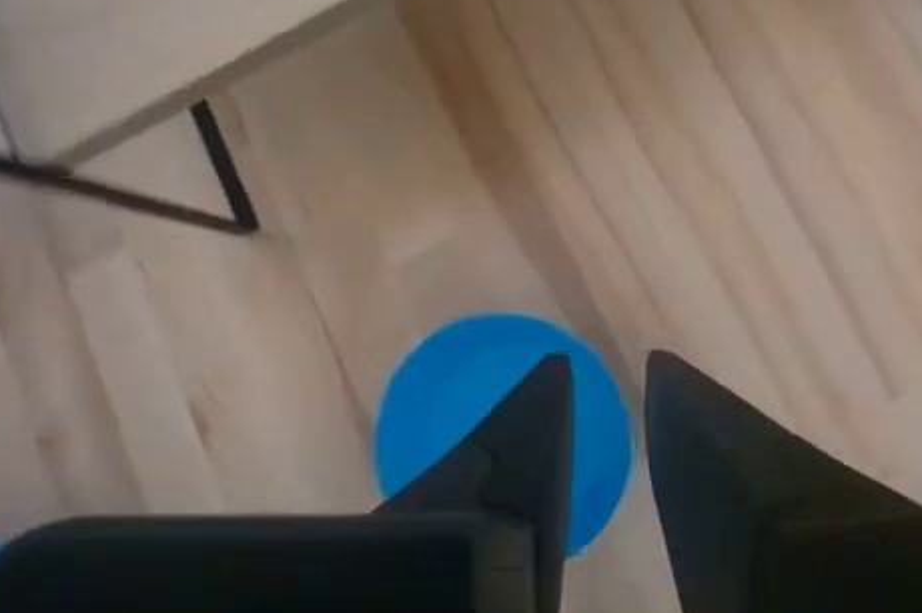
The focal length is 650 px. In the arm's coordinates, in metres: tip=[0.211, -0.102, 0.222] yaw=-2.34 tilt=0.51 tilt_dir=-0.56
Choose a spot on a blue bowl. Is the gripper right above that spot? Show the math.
Blue bowl: at (472, 361)
Going straight down, the gripper lands at: (623, 366)
Gap right in the picture ≈ -0.080 m
Gap up in the picture ≈ 0.002 m
Picture right, in the arm's axes = (cos(yaw), sin(yaw)) = (cos(-2.34), sin(-2.34)) = (-0.696, -0.718)
Picture up, in the arm's axes = (-sin(yaw), cos(yaw)) = (0.718, -0.696)
Move = gap right × picture right + gap up × picture up = -0.080 × (-0.696, -0.718) + 0.002 × (0.718, -0.696) = (0.057, 0.056) m
New position = tip + move = (0.211, -0.102) + (0.057, 0.056) = (0.268, -0.046) m
Distance to move = √(0.057² + 0.056²) = 0.080 m
Lined up (within 0.02 m)? 0.080 ≥ 0.02, so no
